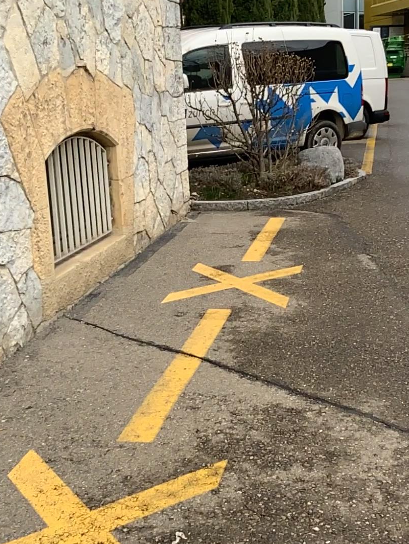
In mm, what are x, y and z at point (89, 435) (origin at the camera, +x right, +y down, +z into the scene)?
(-464, 666, 3312)

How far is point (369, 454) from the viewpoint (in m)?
3.07

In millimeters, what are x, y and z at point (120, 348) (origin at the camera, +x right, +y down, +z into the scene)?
(-443, 406, 4293)

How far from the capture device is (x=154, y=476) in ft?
9.77

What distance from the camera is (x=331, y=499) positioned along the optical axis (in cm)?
275

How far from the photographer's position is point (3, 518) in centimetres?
272

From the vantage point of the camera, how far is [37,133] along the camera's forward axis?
451cm

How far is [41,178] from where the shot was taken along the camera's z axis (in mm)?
4553

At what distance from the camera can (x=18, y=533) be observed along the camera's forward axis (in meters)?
2.63

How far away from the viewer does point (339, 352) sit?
4.15 meters

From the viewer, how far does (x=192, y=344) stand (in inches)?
169
